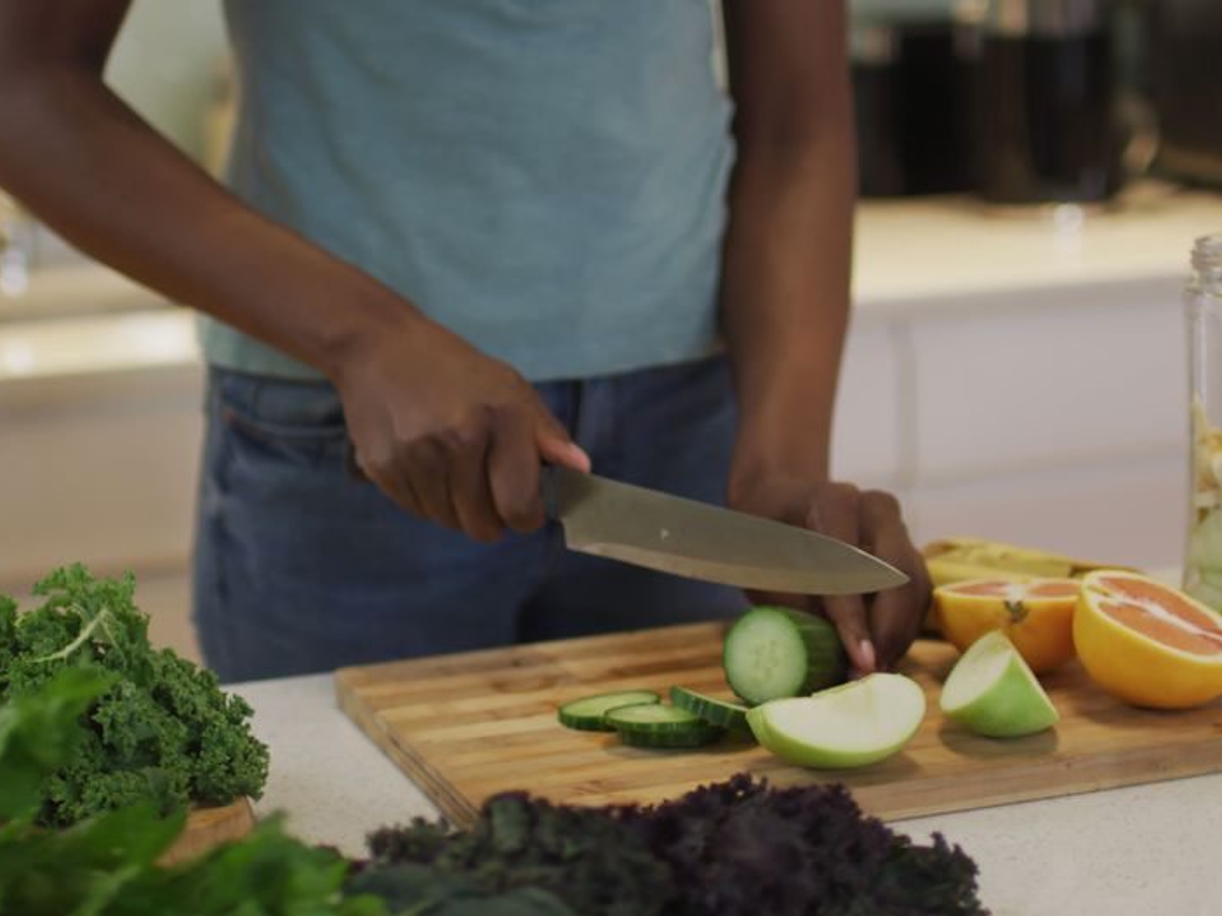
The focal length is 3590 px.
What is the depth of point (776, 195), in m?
2.048
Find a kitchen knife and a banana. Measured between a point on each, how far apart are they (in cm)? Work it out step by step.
Kitchen knife: at (704, 539), depth ≈ 173.5 cm
Banana: at (998, 562), depth ≈ 183.2 cm
Gap across the image ≈ 15.2 cm
Depth gap = 183.2 − 173.5 = 9.7 cm
Distance = √(gap across the image² + depth gap²) = √(15.2² + 9.7²) = 18.0 cm
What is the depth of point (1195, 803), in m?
1.585
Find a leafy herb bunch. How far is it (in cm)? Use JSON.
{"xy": [127, 723], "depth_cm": 152.6}
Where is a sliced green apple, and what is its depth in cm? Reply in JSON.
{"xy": [843, 723], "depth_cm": 159.4}
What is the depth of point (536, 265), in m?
1.980
